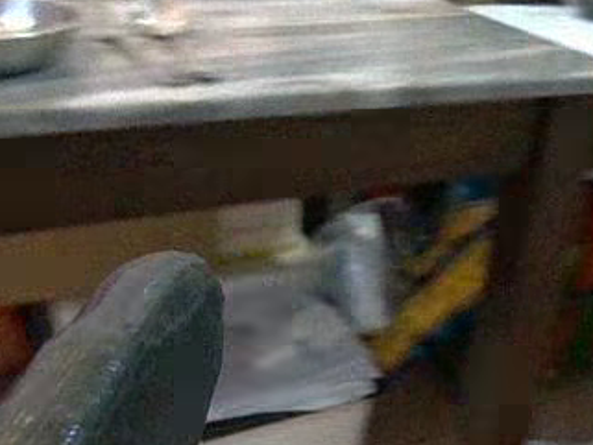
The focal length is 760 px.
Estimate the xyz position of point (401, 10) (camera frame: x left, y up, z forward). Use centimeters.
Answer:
(-11.8, 23.6, 83.6)

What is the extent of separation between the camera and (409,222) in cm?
114.8

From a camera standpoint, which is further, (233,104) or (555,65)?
(555,65)

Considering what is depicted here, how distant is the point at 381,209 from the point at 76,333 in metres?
1.119

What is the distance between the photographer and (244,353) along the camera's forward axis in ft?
3.366

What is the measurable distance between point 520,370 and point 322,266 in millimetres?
403

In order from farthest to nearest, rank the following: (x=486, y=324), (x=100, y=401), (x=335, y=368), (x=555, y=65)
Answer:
1. (x=335, y=368)
2. (x=486, y=324)
3. (x=555, y=65)
4. (x=100, y=401)

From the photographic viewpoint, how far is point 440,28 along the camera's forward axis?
76.0cm

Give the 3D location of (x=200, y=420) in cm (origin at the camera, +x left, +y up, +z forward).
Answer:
(1.2, -2.5, 9.6)

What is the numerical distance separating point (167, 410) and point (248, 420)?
3.041 ft

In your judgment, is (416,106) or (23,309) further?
(23,309)

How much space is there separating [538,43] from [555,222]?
0.591 ft

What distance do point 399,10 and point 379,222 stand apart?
1.306 ft

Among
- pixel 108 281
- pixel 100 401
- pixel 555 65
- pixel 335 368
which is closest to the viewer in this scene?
pixel 100 401

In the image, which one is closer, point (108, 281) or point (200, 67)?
point (108, 281)

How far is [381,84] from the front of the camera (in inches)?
22.33

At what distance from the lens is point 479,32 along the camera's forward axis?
762 millimetres

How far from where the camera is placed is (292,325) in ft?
3.531

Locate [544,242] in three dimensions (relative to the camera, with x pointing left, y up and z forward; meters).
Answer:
(-0.250, -0.020, 0.733)

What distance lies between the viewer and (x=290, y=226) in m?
1.211

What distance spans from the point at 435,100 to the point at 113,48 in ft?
0.831

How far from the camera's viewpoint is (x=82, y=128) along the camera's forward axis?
1.656 feet

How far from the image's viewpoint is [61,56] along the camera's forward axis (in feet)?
1.937
